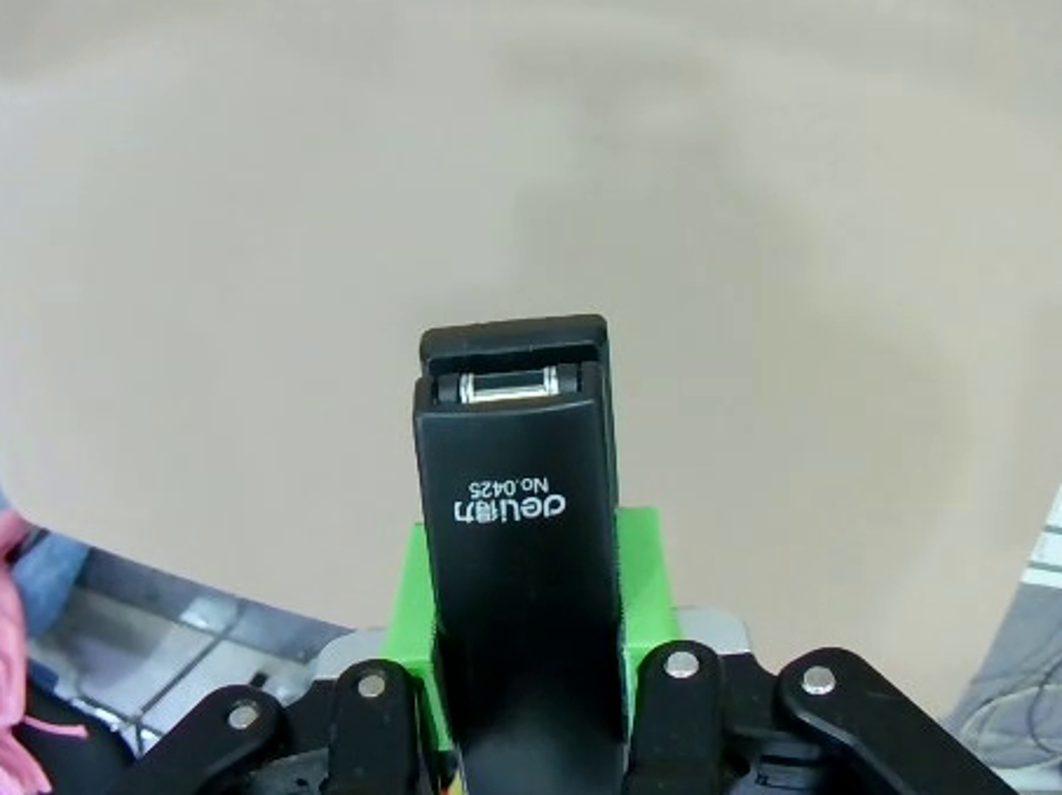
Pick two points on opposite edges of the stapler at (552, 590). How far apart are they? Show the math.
True size ≈ 2.7 cm
Endpoints: (434, 599), (619, 586)
Size in pixels = sqrt((619 - 434)^2 + (599 - 586)^2) = 185 px
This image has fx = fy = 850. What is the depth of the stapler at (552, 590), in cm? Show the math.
Depth = focal length * true size / size in pixels = 850 * 2.7 / 185 = 12.4 cm
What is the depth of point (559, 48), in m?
0.343
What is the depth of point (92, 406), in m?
0.452
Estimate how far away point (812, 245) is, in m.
0.341
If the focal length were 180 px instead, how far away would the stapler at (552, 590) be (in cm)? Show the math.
Depth = focal length * true size / size in pixels = 180 * 2.7 / 185 = 2.6 cm
